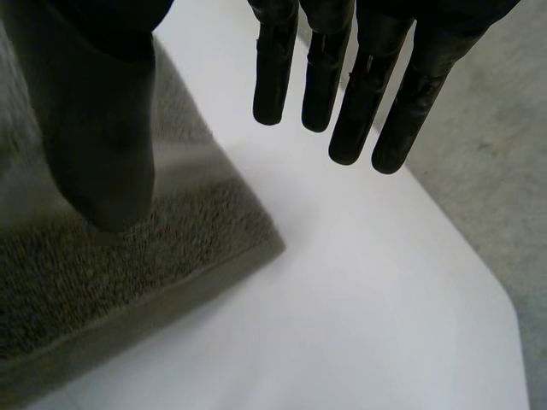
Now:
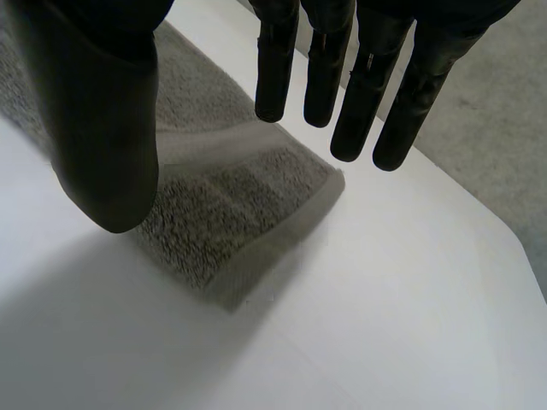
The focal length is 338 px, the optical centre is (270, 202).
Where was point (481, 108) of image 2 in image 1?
[502, 157]
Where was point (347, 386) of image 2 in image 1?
out of view
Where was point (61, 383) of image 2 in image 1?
out of view
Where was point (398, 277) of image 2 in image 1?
[338, 371]
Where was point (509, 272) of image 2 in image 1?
[492, 357]
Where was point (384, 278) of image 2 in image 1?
[316, 373]
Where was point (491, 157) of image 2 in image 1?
[502, 213]
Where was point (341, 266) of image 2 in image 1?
[257, 356]
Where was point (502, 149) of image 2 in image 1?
[516, 206]
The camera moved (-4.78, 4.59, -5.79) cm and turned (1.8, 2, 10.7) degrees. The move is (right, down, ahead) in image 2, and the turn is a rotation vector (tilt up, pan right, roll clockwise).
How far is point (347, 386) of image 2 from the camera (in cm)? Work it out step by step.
Same point in image 1: out of view, so can't triangulate
Depth ~ 17.8 cm
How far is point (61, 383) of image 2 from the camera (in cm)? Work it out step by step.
Same point in image 1: out of view, so can't triangulate
Depth ~ 11.6 cm
